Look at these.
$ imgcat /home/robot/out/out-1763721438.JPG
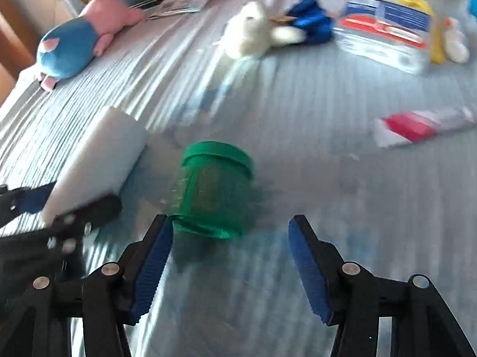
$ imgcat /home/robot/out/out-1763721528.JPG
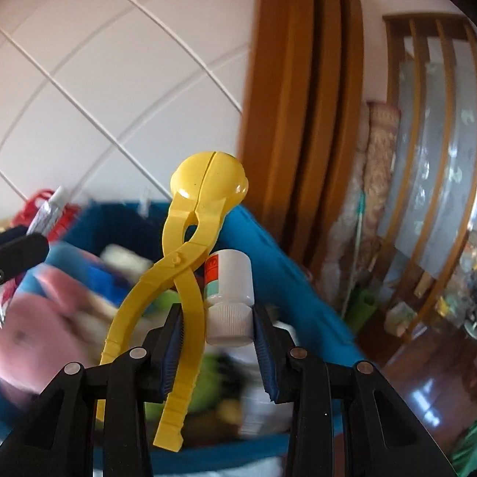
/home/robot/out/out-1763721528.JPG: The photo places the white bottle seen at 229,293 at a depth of 108 mm.
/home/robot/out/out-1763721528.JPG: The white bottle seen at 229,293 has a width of 24 mm.
